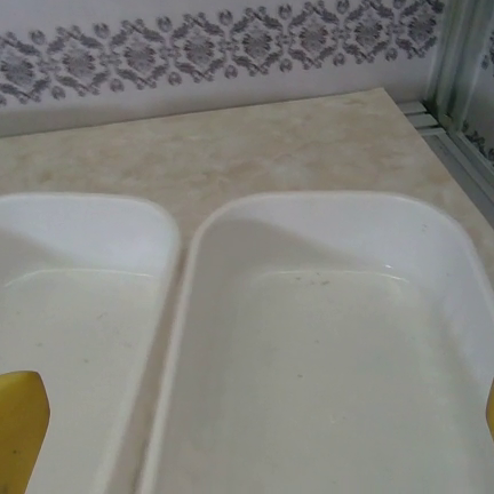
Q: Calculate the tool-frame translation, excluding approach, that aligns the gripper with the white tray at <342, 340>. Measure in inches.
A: 2 in to the right, then 5 in down
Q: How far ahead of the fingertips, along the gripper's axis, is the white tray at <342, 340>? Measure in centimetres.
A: 16 cm
